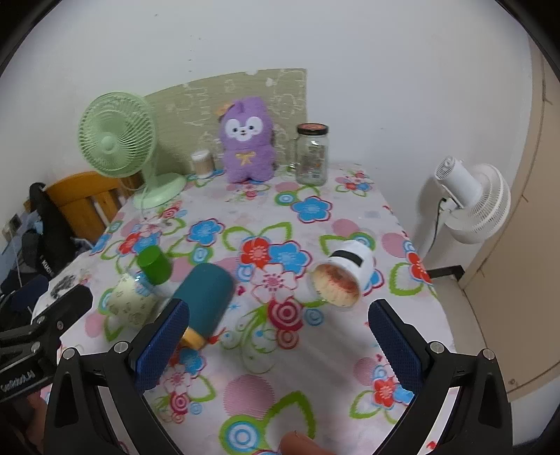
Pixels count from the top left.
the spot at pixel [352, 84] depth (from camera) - 18 inches
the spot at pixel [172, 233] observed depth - 16 inches
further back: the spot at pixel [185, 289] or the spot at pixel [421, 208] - the spot at pixel [421, 208]
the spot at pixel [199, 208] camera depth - 18 inches
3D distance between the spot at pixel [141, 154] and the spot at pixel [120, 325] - 14 inches
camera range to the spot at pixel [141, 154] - 15 inches
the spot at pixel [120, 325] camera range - 10 inches
